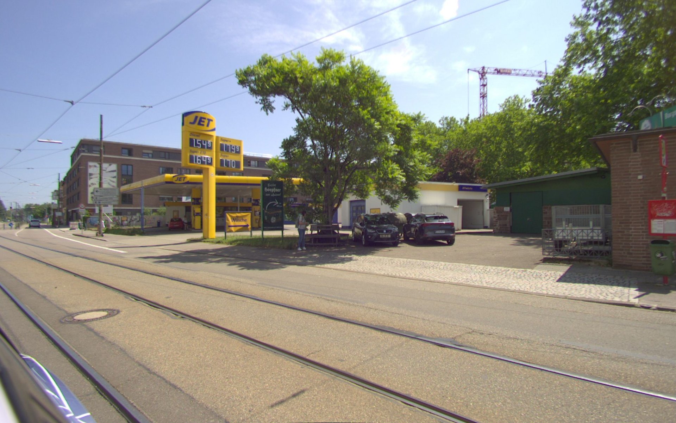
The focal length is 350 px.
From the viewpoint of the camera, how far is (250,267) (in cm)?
1128

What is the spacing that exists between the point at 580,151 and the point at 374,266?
60.3ft

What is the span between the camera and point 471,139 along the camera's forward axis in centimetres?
5045

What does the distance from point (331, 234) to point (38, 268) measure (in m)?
11.0

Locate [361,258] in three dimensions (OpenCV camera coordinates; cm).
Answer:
(108, 172, 1302)

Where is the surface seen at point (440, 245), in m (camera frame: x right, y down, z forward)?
(5.20, 1.65, 16.92)

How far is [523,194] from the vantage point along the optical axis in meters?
23.3

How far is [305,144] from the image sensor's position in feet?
63.1

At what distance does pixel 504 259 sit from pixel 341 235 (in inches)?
299

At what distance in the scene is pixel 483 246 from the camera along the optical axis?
15.9 metres

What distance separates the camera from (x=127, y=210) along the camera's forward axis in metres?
75.2

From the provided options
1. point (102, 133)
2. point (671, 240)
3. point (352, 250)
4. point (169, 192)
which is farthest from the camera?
point (169, 192)

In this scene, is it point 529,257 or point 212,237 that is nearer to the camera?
point 529,257

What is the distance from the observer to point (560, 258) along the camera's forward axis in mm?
10248

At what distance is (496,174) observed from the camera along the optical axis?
1816 inches

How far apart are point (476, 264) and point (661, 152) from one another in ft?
17.0

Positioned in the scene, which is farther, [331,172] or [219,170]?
[219,170]

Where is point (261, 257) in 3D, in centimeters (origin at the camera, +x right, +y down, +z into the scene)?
(-283, 181, 1394)

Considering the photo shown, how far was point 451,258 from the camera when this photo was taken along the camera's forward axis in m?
12.1

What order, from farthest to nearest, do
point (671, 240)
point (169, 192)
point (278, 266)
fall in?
point (169, 192) > point (278, 266) > point (671, 240)

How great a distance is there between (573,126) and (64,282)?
26.0 meters

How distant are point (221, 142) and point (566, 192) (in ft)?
72.3

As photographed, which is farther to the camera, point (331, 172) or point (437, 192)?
point (437, 192)
